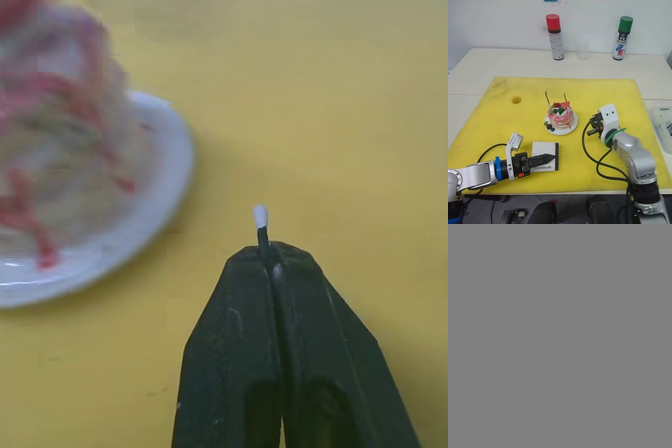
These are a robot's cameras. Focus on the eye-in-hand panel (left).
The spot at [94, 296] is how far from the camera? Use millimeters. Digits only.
144
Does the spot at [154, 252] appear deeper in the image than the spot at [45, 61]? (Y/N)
Y.
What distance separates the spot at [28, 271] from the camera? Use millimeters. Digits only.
134
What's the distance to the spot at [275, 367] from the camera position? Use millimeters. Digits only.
61
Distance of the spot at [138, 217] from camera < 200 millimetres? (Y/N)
Y.
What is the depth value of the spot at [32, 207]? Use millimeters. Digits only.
122
